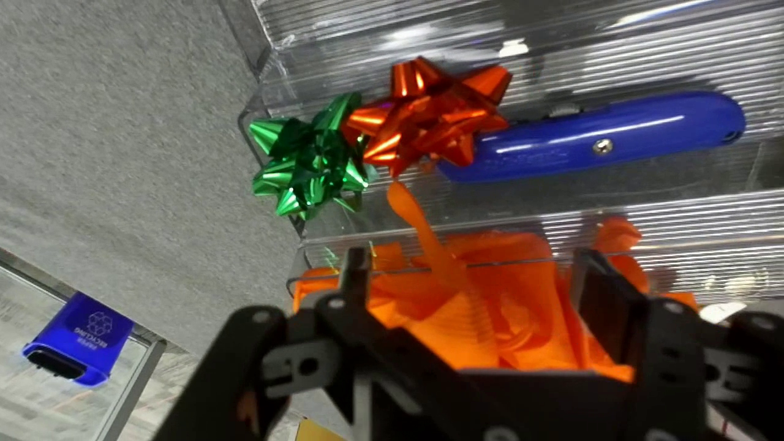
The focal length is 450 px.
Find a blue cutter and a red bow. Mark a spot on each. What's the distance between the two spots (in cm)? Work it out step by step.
Blue cutter: pixel (594, 138), depth ≈ 19.8 cm
Red bow: pixel (429, 116), depth ≈ 19.1 cm
Gap in the image plane ≈ 7.4 cm
Depth gap = 19.8 − 19.1 = 0.7 cm
Total distance = √(gap in the image plane² + depth gap²) = √(7.4² + 0.7²) = 7.4 cm
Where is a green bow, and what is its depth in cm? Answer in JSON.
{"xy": [312, 160], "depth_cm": 20.7}
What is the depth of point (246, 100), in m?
0.27
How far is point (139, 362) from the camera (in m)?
1.98
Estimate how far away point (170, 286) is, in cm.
42.1
